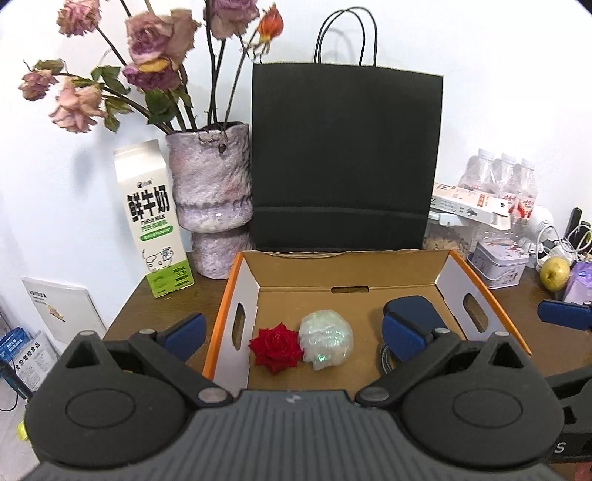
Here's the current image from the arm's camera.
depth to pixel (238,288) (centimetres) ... 33
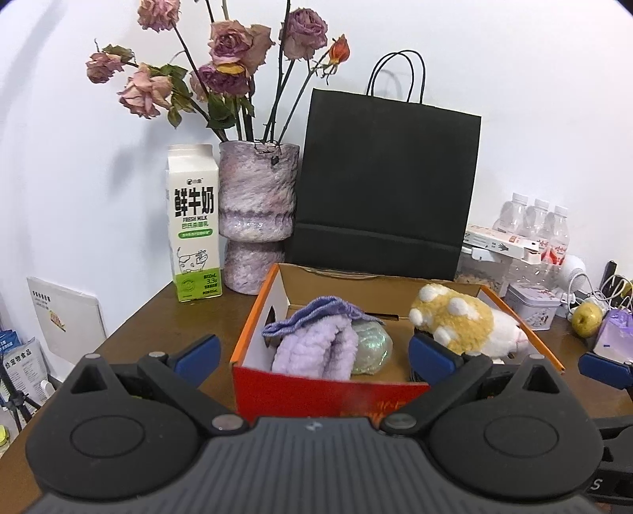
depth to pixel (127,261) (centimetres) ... 61
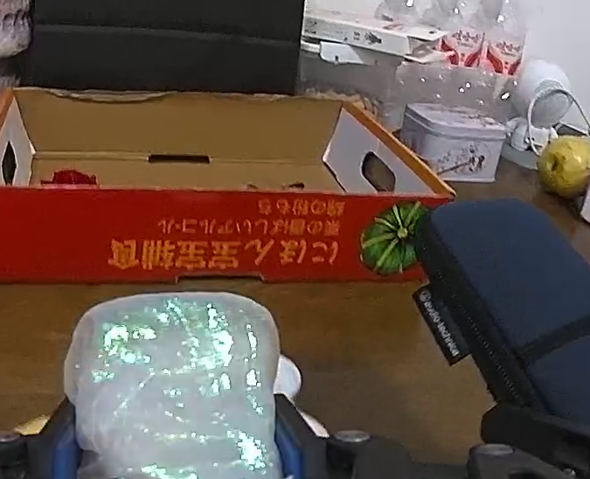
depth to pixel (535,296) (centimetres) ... 21
